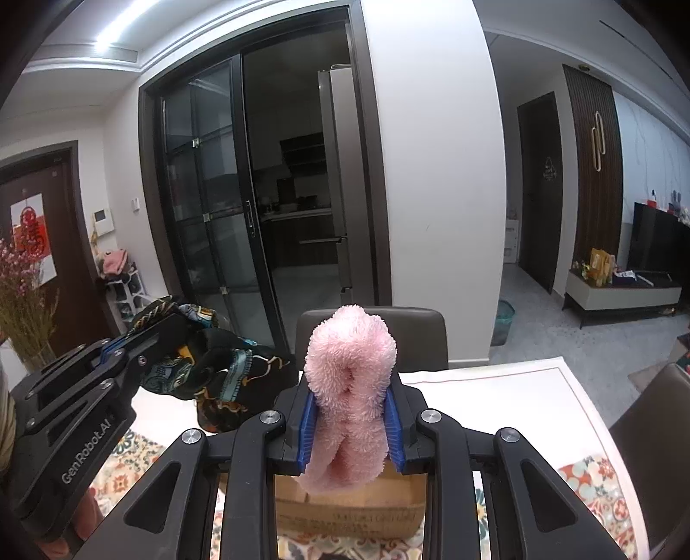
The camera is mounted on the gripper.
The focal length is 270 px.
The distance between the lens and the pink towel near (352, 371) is 9.6 cm.
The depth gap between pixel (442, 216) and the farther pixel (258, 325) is 63.1 cm.
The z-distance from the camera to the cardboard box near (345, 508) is 19.0 cm.
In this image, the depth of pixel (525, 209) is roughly 267.8 cm.
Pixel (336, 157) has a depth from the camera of 134.2 cm.
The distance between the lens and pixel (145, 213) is 138.3 cm.
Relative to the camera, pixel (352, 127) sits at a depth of 119.4 cm.
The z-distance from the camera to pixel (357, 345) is 9.3 cm.
